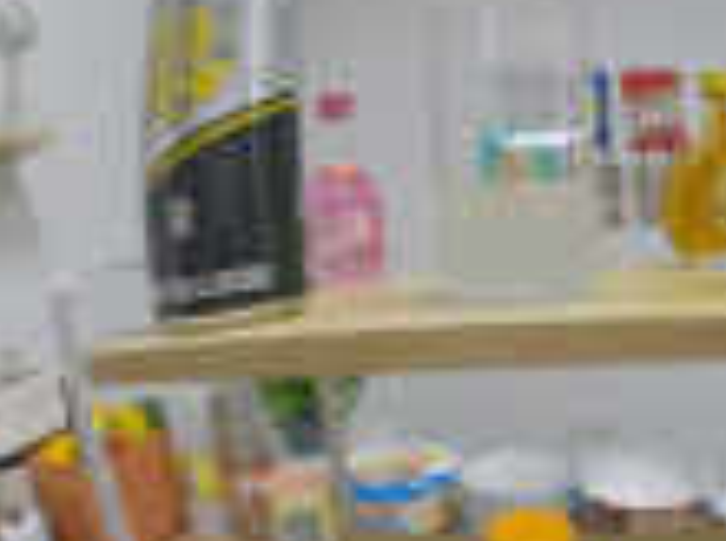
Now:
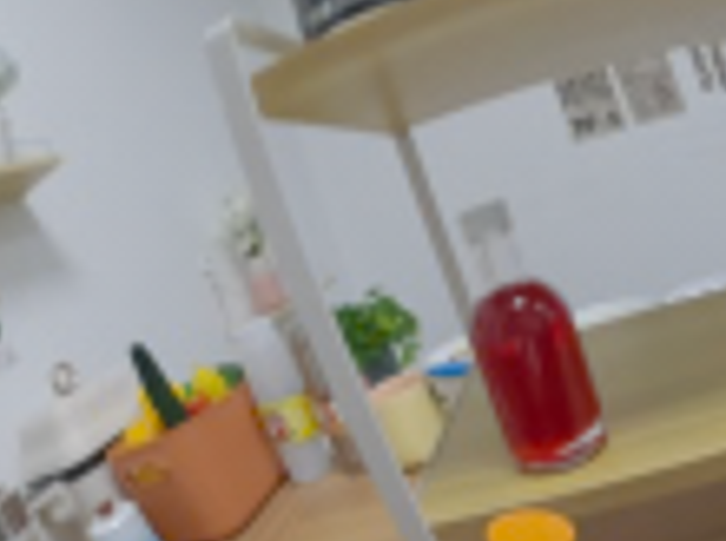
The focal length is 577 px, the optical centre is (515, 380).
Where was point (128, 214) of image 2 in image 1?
[114, 200]
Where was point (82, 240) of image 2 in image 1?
[62, 218]
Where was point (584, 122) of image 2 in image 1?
hidden
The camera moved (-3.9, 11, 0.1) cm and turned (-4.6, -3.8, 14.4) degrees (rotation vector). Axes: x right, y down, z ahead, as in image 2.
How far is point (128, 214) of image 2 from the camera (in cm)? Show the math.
Same point in image 1: (114, 200)
Lens distortion: too large to triangulate
Depth by eye: about 99.2 cm
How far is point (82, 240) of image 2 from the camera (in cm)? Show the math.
Same point in image 1: (62, 218)
Lens distortion: too large to triangulate
Depth by eye: about 84.8 cm
